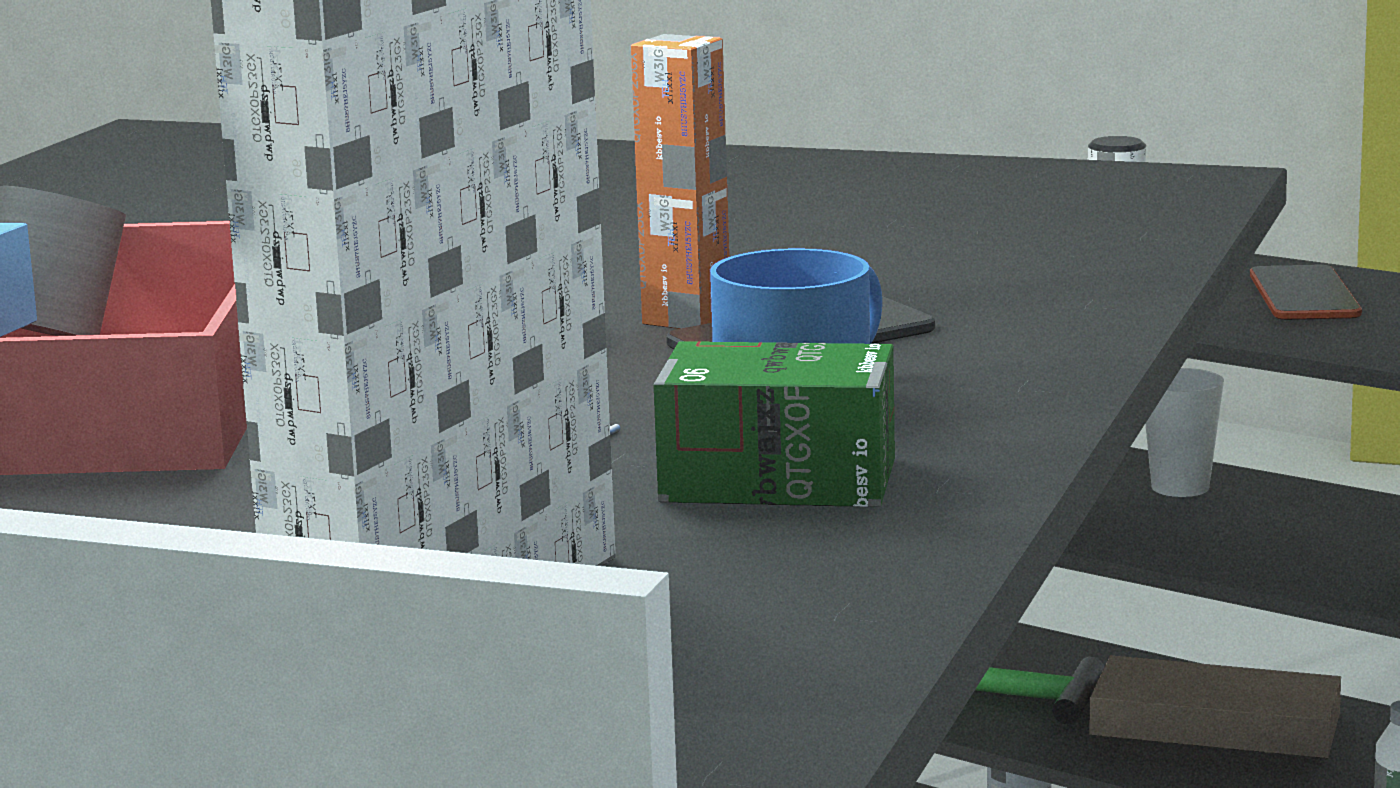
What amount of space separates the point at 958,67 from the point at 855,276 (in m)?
2.974

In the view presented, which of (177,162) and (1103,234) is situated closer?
(1103,234)

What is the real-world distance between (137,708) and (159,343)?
2.046 ft

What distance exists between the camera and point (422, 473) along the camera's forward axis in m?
1.200

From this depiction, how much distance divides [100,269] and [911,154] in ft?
2.471

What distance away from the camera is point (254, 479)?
118.3 centimetres

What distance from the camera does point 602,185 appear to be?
2.130 meters

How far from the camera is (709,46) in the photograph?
1701 millimetres

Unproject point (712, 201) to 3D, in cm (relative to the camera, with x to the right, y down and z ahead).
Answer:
(0.8, -11.9, 172.7)

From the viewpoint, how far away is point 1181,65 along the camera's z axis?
166.25 inches

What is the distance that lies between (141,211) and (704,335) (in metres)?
0.592

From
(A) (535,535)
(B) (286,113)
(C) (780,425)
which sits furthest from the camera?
(C) (780,425)

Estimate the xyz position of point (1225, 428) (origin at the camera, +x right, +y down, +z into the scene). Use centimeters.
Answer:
(80.9, 5.3, 430.7)

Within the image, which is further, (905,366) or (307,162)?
(905,366)

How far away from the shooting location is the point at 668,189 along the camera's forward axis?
5.632ft

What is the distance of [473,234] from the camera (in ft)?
3.981

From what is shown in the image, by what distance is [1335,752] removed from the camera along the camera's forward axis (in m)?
2.628
